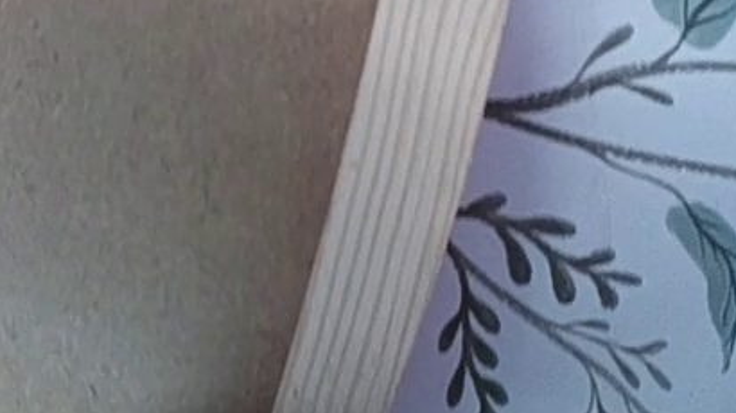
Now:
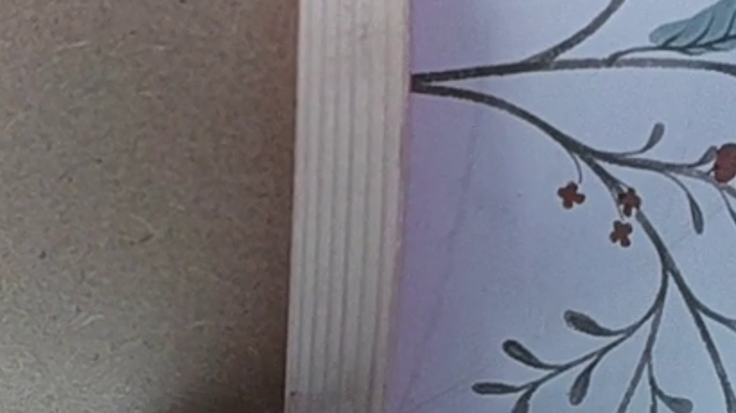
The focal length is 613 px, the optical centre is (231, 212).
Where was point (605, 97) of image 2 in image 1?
out of view
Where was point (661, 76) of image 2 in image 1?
out of view
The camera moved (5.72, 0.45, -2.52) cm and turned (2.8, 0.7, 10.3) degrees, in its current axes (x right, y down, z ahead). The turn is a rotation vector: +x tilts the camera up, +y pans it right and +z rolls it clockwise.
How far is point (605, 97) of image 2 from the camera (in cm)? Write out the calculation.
Same point in image 1: out of view, so can't triangulate
Depth ≈ 8.1 cm
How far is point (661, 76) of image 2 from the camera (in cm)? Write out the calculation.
Same point in image 1: out of view, so can't triangulate
Depth ≈ 7.7 cm
